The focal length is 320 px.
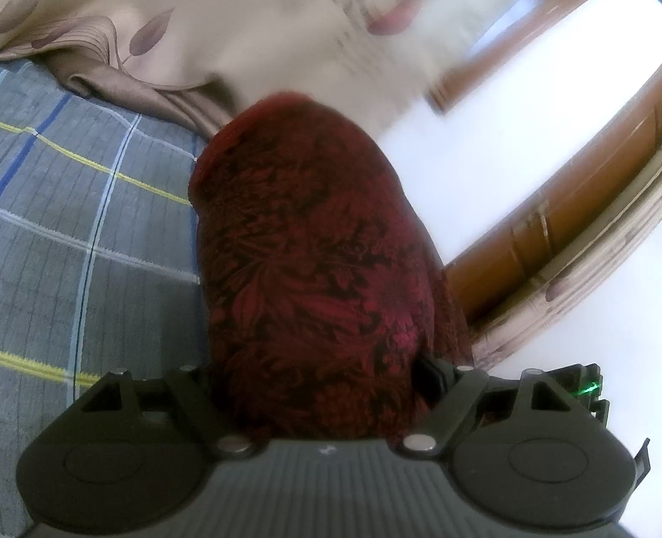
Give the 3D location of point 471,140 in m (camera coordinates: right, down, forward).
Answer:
(0.323, -0.296, 0.627)

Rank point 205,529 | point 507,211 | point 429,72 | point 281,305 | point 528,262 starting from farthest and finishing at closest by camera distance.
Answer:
point 528,262, point 507,211, point 429,72, point 281,305, point 205,529

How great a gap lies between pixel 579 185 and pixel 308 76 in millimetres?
1021

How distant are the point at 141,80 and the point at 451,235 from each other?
2.727 ft

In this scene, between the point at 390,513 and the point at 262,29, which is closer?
the point at 390,513

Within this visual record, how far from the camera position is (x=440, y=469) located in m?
0.049

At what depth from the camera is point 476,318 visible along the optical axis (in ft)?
4.210

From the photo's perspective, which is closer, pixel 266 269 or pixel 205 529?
pixel 205 529

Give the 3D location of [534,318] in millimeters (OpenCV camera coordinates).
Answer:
(895, 213, 1152)

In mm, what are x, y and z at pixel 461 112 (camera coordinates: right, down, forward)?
(277, -335, 566)

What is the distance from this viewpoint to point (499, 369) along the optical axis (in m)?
1.411

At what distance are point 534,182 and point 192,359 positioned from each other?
3.215 feet

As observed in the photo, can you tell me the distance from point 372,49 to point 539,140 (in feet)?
1.794

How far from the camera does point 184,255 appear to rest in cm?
25.7

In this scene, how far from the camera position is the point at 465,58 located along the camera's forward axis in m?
0.466

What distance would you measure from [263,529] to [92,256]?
0.757 feet

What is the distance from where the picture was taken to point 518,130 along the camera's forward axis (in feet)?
2.059

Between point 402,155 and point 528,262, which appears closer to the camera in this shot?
point 402,155

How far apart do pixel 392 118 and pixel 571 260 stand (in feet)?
3.358

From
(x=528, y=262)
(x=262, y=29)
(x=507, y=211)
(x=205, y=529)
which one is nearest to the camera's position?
(x=205, y=529)

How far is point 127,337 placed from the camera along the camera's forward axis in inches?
6.85

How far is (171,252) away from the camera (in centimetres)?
24.8

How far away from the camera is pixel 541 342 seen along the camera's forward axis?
1308 mm
